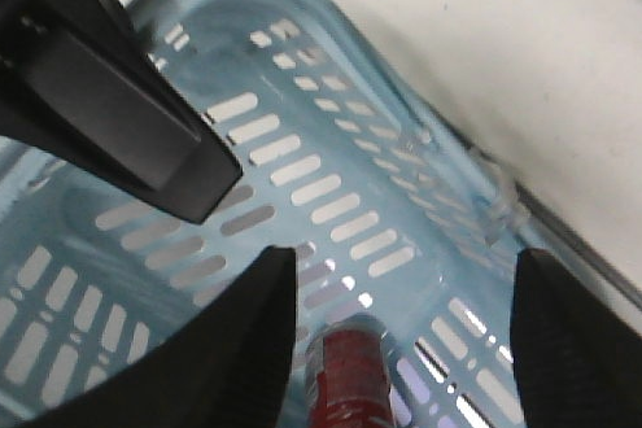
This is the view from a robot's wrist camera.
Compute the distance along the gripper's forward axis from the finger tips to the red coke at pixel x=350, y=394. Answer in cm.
16.1 centimetres.

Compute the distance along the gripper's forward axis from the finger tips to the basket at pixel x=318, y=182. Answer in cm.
26.0 centimetres.

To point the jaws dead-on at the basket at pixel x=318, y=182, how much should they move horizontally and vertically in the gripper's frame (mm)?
52 millimetres to the left, 99 millimetres down.

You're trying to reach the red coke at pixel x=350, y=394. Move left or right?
Left.

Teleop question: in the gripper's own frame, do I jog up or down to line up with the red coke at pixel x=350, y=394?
Down.

